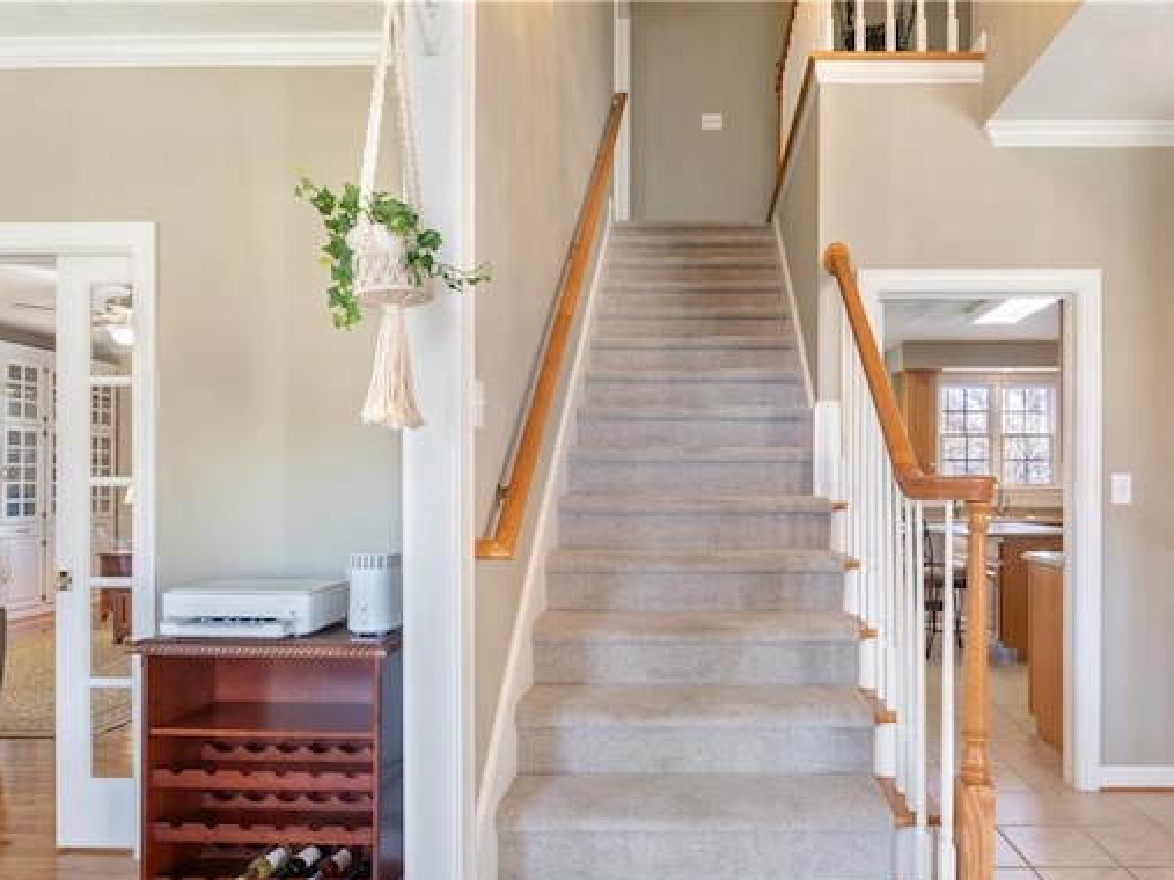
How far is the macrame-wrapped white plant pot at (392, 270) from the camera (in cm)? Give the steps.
Endpoints: (367, 219), (367, 307)
Physical span ≈ 17.2 cm
Apparent span = 307 - 219 = 88 px
Focal length ≈ 790 px
Depth = focal length · physical span / apparent span = 790 · 17.2 / 88 = 154.4 cm
